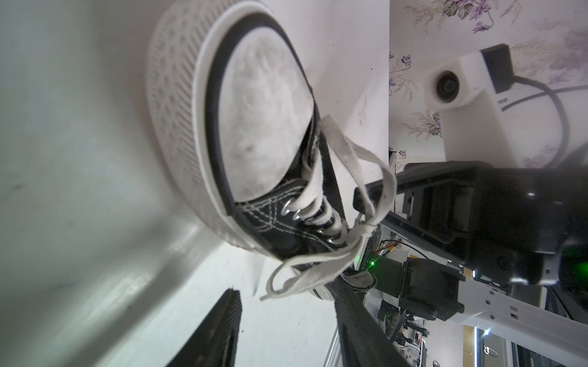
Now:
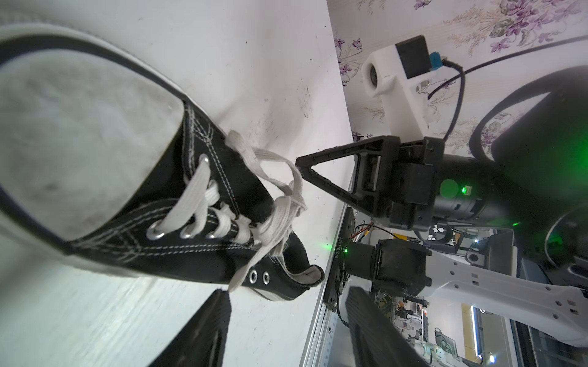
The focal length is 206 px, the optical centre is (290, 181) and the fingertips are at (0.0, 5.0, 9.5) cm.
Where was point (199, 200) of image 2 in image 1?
[320, 185]
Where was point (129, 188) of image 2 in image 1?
[287, 162]
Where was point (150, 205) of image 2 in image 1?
[294, 182]
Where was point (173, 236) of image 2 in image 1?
[291, 215]
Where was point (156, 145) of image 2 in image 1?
[302, 127]
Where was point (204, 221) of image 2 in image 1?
[319, 206]
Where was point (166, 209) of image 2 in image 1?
[301, 188]
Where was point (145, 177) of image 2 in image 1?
[294, 155]
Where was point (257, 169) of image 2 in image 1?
[350, 166]
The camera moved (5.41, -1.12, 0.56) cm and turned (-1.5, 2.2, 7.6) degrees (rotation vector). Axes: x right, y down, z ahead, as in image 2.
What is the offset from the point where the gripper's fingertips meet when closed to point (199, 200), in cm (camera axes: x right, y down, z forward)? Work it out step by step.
Match in image 1: (320, 185)
Lens distortion: small
Corrected for the turn = (320, 185) rotated by (1.5, -2.2, -7.6) degrees = (312, 176)
Shift in x = 312 − 199 = 113 px
Pixels from centre = 312 − 290 = 22 px
Depth = (focal length × move right − pixels from centre × move ahead) / shift = (206 × 5.41 − 22 × 0.56) / 113 = (1114.46 − 12.32) / 113 = 1102.14 / 113 = 9.8 cm
Right of the camera = (x − centre x) × depth / focal length = (199 − 290) × 9.8 / 206 = -4.3 cm
Down from the camera = (y − centre y) × depth / focal length = (200 − 181) × 9.8 / 206 = 0.9 cm
Offset = (right, down, depth) − fingertips = (-4.3, 0.9, 9.8) − (0.0, 5.0, 9.5) = (-4.3, -4.1, 0.3) cm
Is that point where the fingertips would close? no
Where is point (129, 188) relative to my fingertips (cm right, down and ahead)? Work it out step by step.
Match in image 1: (287, 162)
Lens distortion: small
Corrected for the turn = (287, 162) rotated by (1.5, -2.2, -7.6) degrees = (276, 158)
Shift in x = 276 − 129 = 147 px
Pixels from centre = 276 − 290 = -14 px
Depth = (focal length × move right − pixels from centre × move ahead) / shift = (206 × 5.41 − (-14) × 0.56) / 147 = (1114.46 − (-7.84)) / 147 = 1122.3 / 147 = 7.6 cm
Right of the camera = (x − centre x) × depth / focal length = (129 − 290) × 7.6 / 206 = -5.9 cm
Down from the camera = (y − centre y) × depth / focal length = (188 − 181) × 7.6 / 206 = 0.3 cm
Offset = (right, down, depth) − fingertips = (-5.9, 0.3, 7.6) − (0.0, 5.0, 9.5) = (-5.9, -4.7, -1.9) cm
Is that point where the fingertips would close? no
